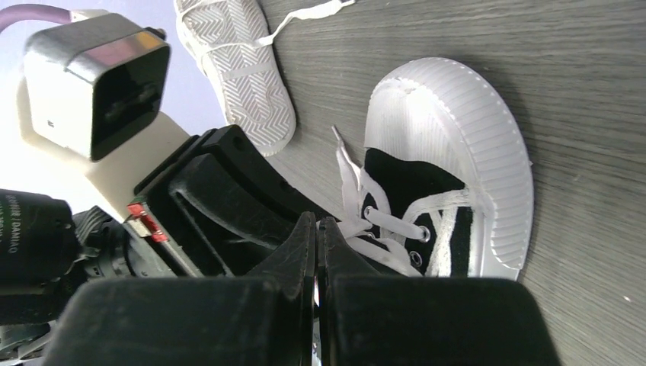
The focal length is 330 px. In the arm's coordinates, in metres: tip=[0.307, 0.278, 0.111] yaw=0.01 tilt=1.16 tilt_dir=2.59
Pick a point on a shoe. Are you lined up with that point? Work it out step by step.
Shoe: pixel (438, 194)
Spot straight below the gripper: (318, 221)
Error right in the picture ≈ 0.017 m
Error up in the picture ≈ 0.010 m
Picture right, in the arm's axes = (cos(yaw), sin(yaw)) = (cos(0.01), sin(0.01)) = (1.000, 0.010)
Picture up, in the arm's axes = (-sin(yaw), cos(yaw)) = (-0.010, 1.000)
Move = error right × picture right + error up × picture up = 0.017 × (1.000, 0.010) + 0.010 × (-0.010, 1.000) = (0.017, 0.010) m
Goal = tip + move = (0.307, 0.278) + (0.017, 0.010) = (0.324, 0.288) m
Distance to move = √(0.017² + 0.010²) = 0.01972 m
Lined up (within 0.02 m)? 0.01972 < 0.02, so yes
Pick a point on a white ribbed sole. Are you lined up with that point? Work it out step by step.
White ribbed sole: pixel (454, 131)
Spot straight below the gripper: (318, 221)
Error right in the picture ≈ 0.018 m
Error up in the picture ≈ 0.039 m
Picture right, in the arm's axes = (cos(yaw), sin(yaw)) = (cos(0.01), sin(0.01)) = (1.000, 0.010)
Picture up, in the arm's axes = (-sin(yaw), cos(yaw)) = (-0.010, 1.000)
Move = error right × picture right + error up × picture up = 0.018 × (1.000, 0.010) + 0.039 × (-0.010, 1.000) = (0.018, 0.039) m
Goal = tip + move = (0.307, 0.278) + (0.018, 0.039) = (0.325, 0.317) m
Distance to move = √(0.018² + 0.039²) = 0.043 m
Lined up (within 0.02 m)? 0.043 ≥ 0.02, so no
